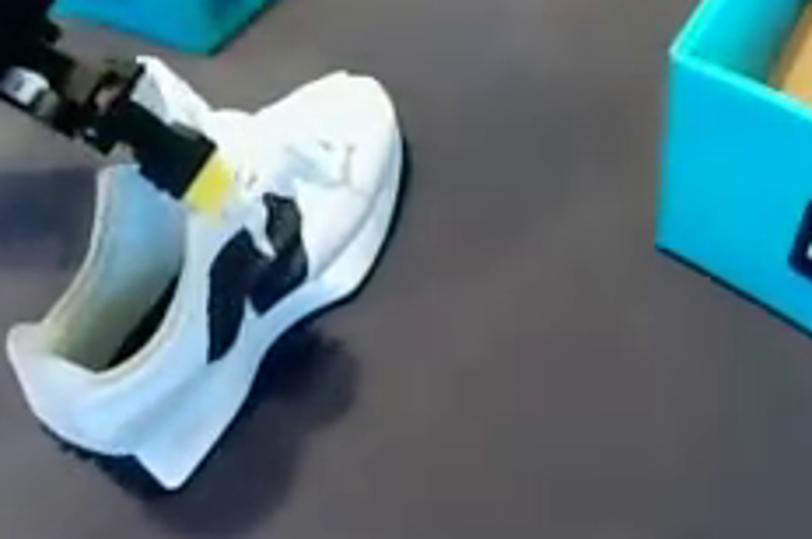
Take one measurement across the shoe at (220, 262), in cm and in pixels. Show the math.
Actual span ≈ 14.2 cm
Edge pixels: (94, 195), (316, 313)
Apparent span = √((316 - 94)² + (313 - 195)²) = 251 px
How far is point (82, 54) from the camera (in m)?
0.67
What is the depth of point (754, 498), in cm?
31.0
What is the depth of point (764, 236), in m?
0.31
